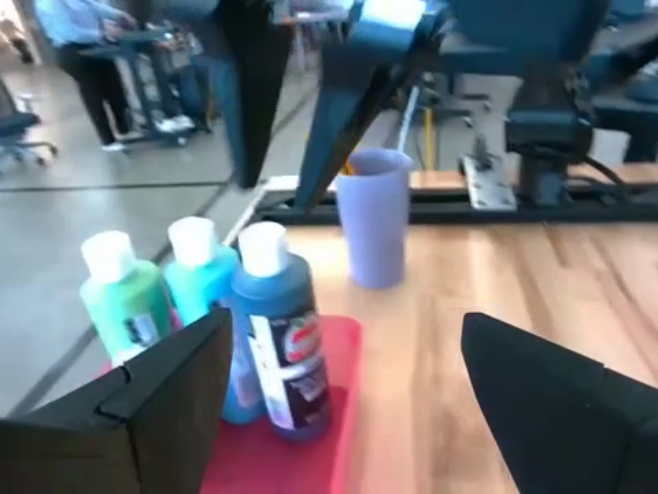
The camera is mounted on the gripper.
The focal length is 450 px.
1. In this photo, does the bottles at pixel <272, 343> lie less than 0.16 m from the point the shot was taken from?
No.
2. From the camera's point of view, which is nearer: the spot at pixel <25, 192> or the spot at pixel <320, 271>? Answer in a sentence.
Pretty sure it's the spot at pixel <320, 271>.
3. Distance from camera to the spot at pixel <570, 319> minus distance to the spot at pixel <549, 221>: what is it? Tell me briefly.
-0.144 m, approximately.
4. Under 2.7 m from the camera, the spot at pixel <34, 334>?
Yes.
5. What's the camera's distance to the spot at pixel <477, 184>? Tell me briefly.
Close to 0.613 m.
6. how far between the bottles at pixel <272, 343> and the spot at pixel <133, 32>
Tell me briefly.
About 4.096 m apart.
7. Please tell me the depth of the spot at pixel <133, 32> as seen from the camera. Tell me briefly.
Close to 3.578 m.
